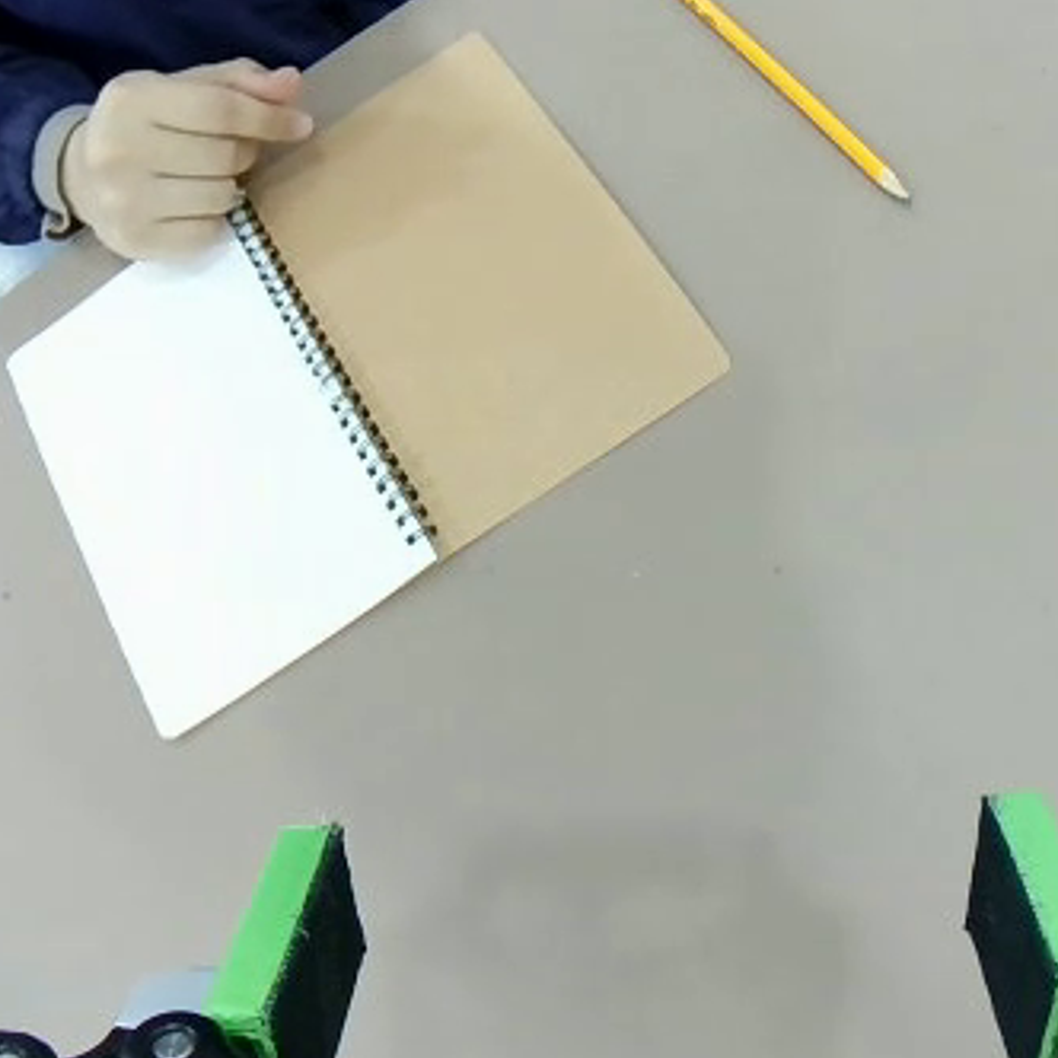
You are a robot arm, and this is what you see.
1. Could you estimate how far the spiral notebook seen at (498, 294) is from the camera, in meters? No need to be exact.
About 0.47 meters.
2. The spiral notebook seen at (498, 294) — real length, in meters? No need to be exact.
0.28 meters or so.
